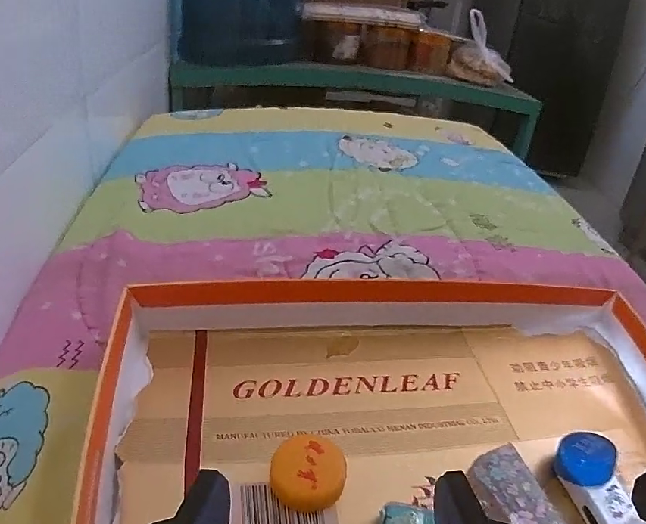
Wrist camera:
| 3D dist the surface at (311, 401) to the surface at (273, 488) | 56 millimeters |
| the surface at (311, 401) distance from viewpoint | 209 millimeters |
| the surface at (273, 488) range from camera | 159 millimeters |
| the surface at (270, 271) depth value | 299 millimeters |
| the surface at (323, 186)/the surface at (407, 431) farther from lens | the surface at (323, 186) |
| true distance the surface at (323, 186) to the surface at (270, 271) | 147 millimeters |
